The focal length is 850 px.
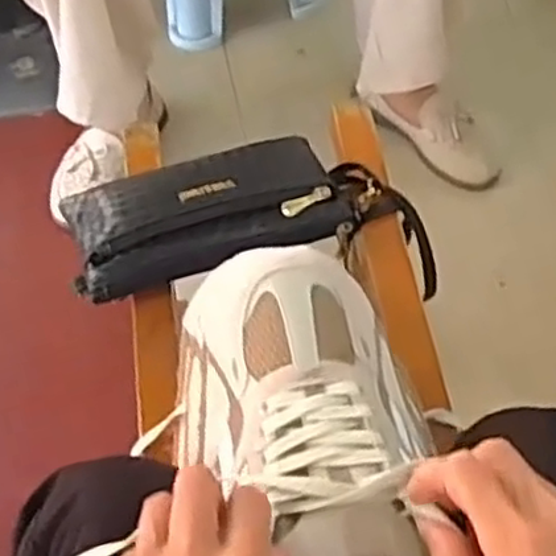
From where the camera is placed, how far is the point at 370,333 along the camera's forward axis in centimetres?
50.0

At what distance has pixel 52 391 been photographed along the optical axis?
99.6 cm

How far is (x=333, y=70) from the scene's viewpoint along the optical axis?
4.155 ft

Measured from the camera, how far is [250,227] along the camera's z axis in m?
0.633

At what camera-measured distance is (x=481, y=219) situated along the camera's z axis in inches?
43.59

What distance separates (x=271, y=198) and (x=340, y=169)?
95 millimetres

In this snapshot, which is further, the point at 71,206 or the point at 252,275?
the point at 71,206

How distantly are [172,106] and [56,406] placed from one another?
0.506 meters

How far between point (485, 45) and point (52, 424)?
81.5 centimetres

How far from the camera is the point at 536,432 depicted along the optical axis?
0.476m

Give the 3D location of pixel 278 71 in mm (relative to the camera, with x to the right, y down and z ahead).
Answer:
(-1, -314, 1283)

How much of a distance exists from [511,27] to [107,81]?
0.652 metres

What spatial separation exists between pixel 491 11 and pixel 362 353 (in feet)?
3.188

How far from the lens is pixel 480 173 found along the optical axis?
3.618 feet

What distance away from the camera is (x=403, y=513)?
1.408 feet

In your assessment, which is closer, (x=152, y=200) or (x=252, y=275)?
(x=252, y=275)

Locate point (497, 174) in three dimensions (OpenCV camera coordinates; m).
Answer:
(0.290, -0.138, 1.142)

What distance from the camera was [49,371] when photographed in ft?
3.286

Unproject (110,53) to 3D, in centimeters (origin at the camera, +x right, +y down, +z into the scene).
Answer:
(-18.4, -24.7, 91.3)

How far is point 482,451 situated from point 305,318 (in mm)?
124
